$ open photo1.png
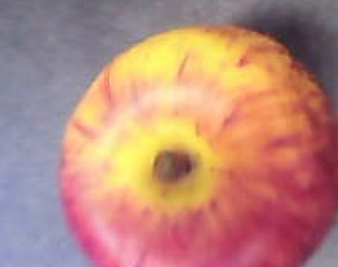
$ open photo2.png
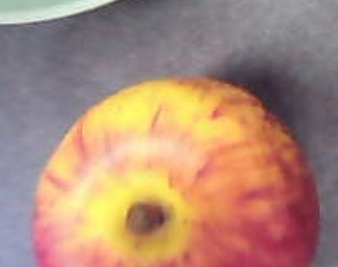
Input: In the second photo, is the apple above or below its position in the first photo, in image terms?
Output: below
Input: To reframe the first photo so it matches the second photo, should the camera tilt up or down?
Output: up
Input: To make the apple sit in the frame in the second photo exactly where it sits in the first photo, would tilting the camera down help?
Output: yes
